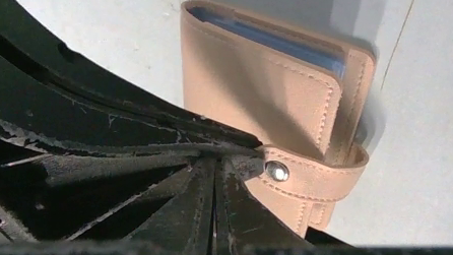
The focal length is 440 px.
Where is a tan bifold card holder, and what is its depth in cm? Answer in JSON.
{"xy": [277, 78], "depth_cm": 15.8}
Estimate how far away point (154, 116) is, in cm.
13.8
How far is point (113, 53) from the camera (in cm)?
23.8
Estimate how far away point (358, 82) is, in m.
0.16
